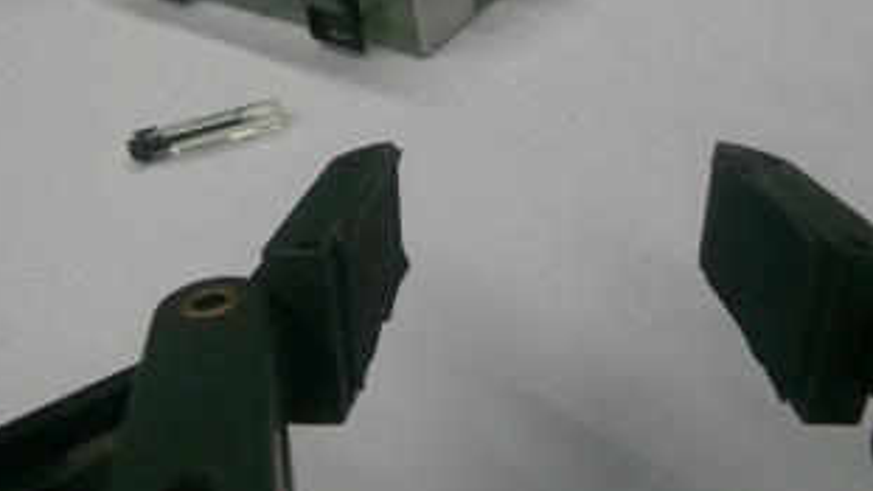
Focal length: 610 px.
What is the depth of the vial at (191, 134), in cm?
19.8
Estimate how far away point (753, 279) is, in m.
0.087
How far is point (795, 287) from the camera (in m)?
0.077
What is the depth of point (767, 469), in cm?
12.3
